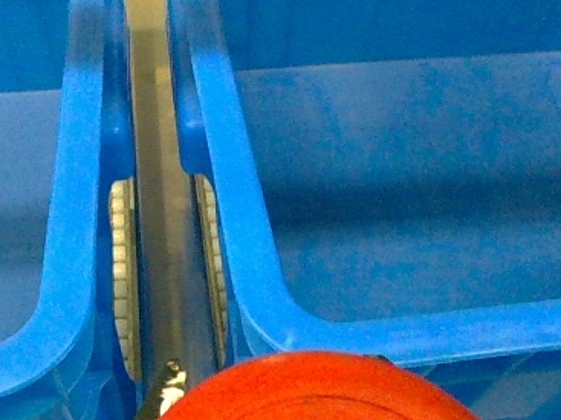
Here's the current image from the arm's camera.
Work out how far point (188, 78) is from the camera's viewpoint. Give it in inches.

It's 9.3 in away.

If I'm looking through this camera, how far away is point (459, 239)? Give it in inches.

15.7 in or so.

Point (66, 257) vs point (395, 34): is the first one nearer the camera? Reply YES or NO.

YES

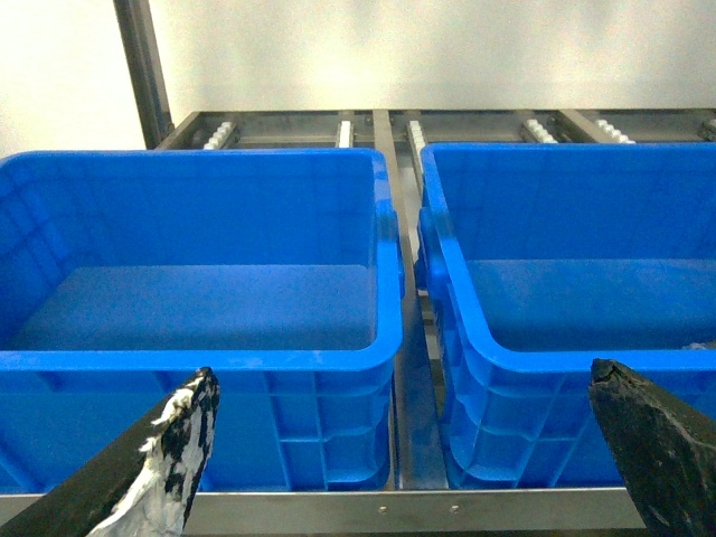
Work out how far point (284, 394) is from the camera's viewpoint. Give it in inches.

It's 10.4 in away.

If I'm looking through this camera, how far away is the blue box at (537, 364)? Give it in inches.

9.8 in or so.

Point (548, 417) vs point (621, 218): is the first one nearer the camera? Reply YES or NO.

YES

